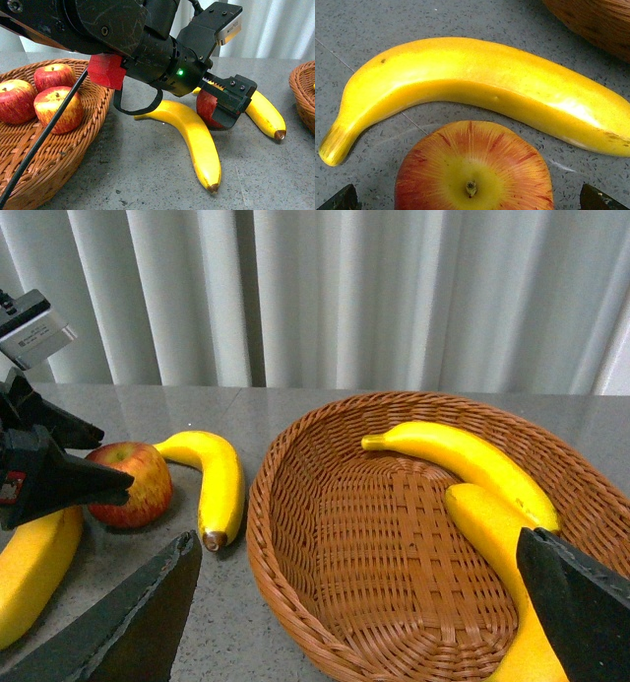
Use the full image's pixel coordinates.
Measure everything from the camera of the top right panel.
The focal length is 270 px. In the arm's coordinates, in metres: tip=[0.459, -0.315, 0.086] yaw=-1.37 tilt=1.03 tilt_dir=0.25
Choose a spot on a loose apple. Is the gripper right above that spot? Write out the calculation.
Loose apple: pixel (473, 202)
Where the gripper would land: (462, 188)
Gap right in the image ~ 0.004 m
Gap up in the image ~ -0.006 m
Image right, in the arm's axes = (cos(yaw), sin(yaw)) = (cos(-1.37), sin(-1.37)) = (0.199, -0.980)
Image up, in the arm's axes = (-sin(yaw), cos(yaw)) = (0.980, 0.199)
Move = gap right * image right + gap up * image up = 0.004 * (0.199, -0.980) + (-0.006) * (0.980, 0.199) = (-0.005, -0.005) m
Goal = tip + move = (0.459, -0.315) + (-0.005, -0.005) = (0.454, -0.320) m
Length of the move = sqrt((-0.005)**2 + (-0.005)**2) = 0.007 m
Lined up (within 0.02 m)? 0.007 < 0.02, so yes
